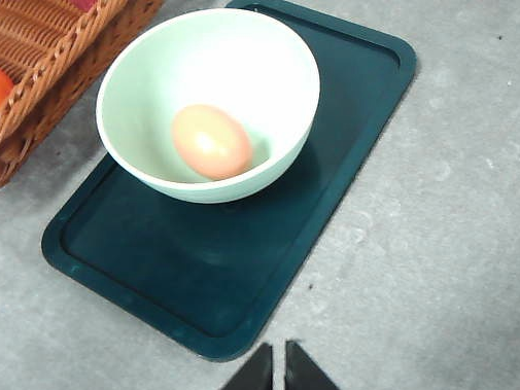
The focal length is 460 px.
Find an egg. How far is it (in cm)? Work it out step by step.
Pixel: (210, 141)
Endpoints: (185, 163), (236, 120)
Apparent size = √((236 - 185)² + (163 - 120)²) = 67 px
Actual size ≈ 4.3 cm
Distance from the camera = focal length · actual size / apparent size = 460 · 4.3 / 67 = 29.5 cm
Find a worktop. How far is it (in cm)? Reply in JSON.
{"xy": [475, 257], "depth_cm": 28.6}
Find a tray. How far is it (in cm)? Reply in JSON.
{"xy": [218, 279], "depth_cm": 29.3}
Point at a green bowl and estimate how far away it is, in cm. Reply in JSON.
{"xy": [208, 102], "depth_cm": 33.3}
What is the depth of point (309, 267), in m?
0.294
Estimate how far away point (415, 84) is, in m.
0.341
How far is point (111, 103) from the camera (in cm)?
28.6
